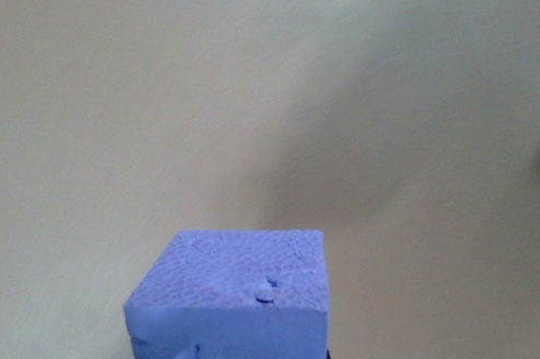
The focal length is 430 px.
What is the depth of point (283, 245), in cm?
15.7
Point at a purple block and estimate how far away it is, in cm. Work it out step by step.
Position in the image: (226, 316)
Opposite edges: (133, 349), (325, 349)
Size in the image = 325 − 133 = 192 px
Actual size ≈ 5.5 cm
Depth = focal length × actual size / size in the image = 430 × 5.5 / 192 = 12.3 cm
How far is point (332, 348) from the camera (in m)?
0.293
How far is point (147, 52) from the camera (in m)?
0.258
